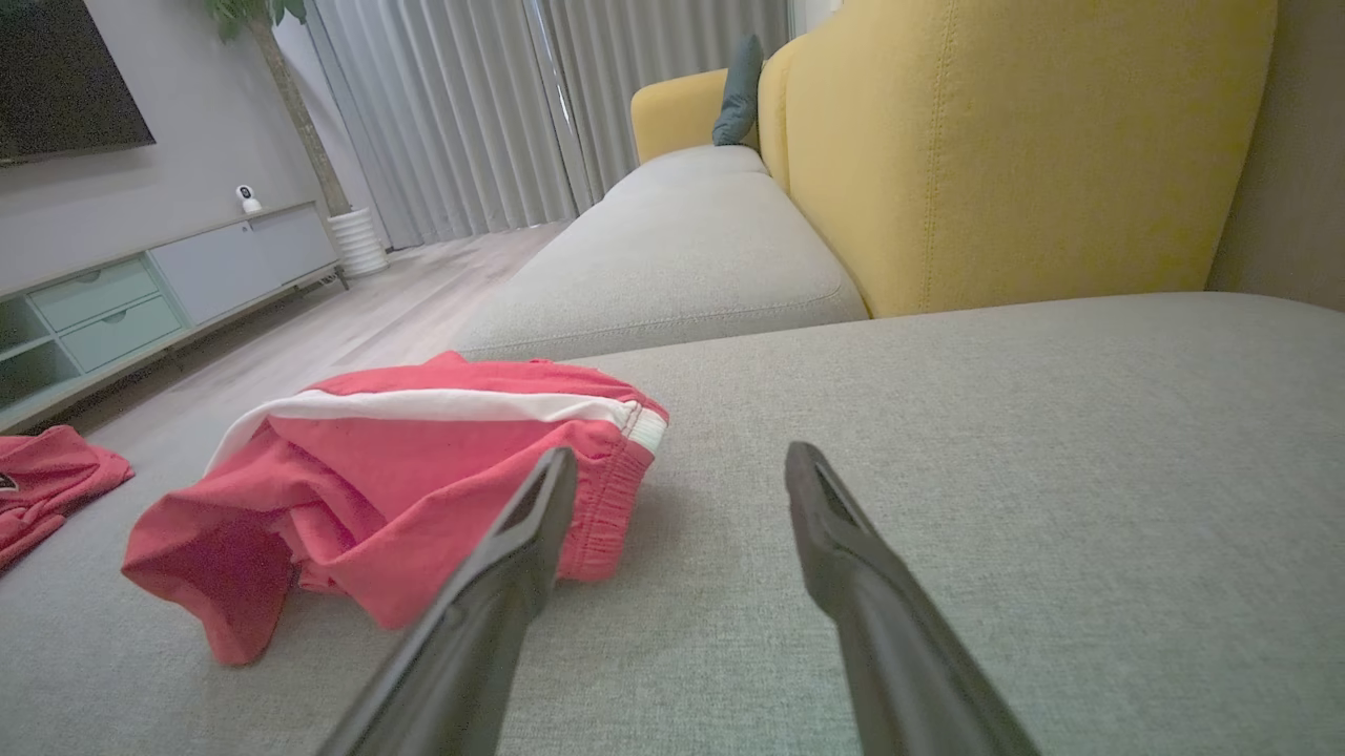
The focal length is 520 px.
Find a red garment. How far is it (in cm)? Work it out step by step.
Pixel: (420, 474)
Edges: (122, 560), (665, 431)
Size in the image = sqrt((665 - 122)**2 + (560 - 431)**2) = 558 px
True size ~ 21.4 cm
Distance = focal length * true size / size in the image = 520 * 21.4 / 558 = 19.9 cm
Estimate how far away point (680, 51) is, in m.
3.134
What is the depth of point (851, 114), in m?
0.655
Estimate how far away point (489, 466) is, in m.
0.203
